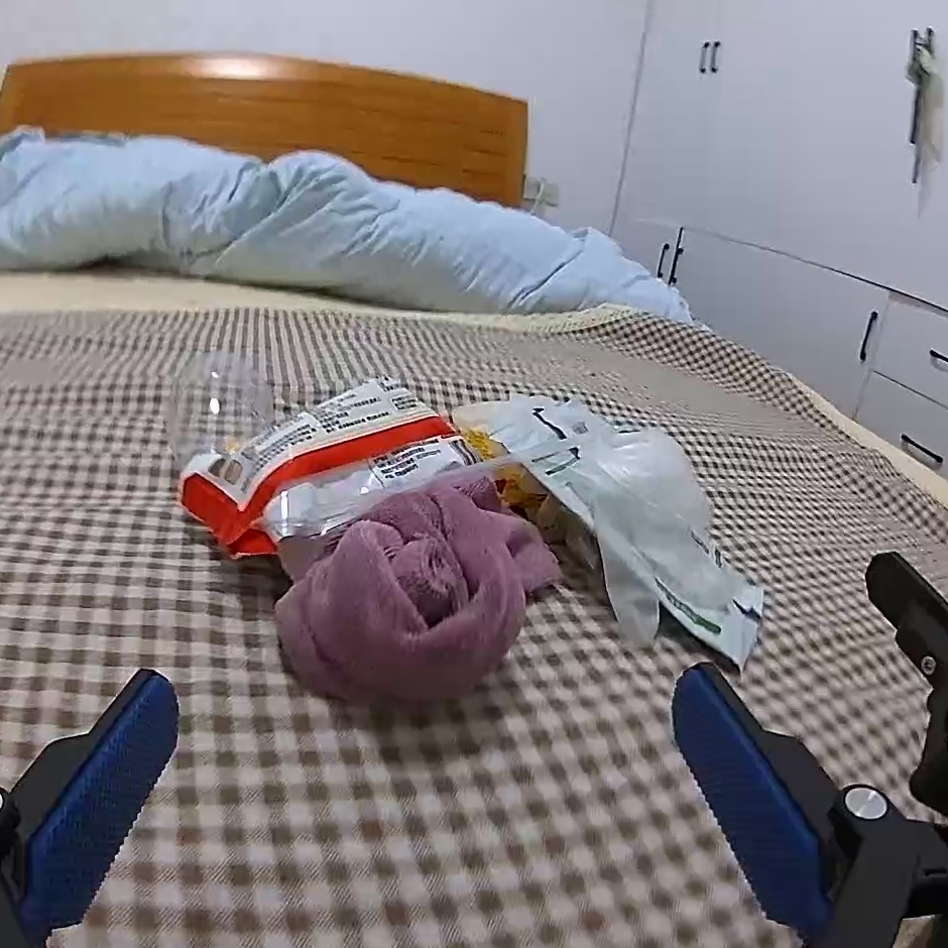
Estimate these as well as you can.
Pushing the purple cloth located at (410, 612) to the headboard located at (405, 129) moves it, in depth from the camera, farther
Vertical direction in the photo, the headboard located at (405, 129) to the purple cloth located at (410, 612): down.
